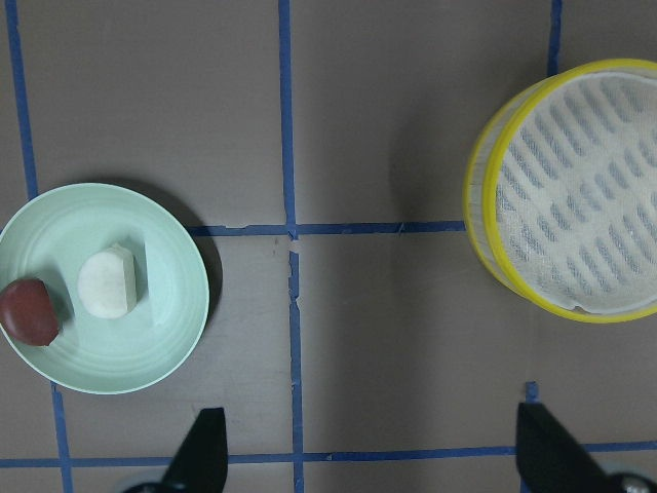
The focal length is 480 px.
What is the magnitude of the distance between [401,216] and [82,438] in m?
0.40

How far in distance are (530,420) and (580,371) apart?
41.4 centimetres

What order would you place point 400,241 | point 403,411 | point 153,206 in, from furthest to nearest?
point 403,411, point 400,241, point 153,206

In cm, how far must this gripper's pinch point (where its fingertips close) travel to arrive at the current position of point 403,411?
35.7

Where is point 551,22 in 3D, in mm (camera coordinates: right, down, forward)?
(201, -206, 432)

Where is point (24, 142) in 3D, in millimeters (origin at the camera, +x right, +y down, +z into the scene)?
(-284, -98, 439)

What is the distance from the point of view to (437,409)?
0.49 metres

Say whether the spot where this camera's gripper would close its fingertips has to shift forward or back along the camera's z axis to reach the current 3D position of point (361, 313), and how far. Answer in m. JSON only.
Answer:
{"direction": "forward", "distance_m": 0.315}

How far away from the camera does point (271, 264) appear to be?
46.5 centimetres

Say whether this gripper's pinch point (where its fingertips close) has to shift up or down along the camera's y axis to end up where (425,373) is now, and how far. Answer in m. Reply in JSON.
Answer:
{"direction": "down", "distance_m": 0.070}

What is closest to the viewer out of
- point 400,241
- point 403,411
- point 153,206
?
point 153,206

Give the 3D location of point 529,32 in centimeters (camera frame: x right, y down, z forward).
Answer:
(18.0, -19.7, 43.3)

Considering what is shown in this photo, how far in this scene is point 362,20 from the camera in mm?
429

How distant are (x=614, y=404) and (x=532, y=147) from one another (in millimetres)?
290

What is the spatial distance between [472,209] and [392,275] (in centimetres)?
10.1

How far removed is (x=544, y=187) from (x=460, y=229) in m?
0.08

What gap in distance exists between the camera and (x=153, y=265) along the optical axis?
1.502 ft

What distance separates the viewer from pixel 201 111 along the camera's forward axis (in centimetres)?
43.9

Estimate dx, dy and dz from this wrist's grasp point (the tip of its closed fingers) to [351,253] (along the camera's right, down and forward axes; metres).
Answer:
(0.007, -0.053, 0.304)

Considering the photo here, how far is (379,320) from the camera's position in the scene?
0.48m

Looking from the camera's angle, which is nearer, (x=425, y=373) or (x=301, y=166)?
(x=301, y=166)

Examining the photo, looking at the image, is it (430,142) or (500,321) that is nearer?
(430,142)

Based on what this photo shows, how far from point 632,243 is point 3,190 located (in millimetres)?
588

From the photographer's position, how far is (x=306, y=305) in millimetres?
472

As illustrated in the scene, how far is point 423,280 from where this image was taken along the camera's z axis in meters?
0.47

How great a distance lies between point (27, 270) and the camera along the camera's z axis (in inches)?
17.71
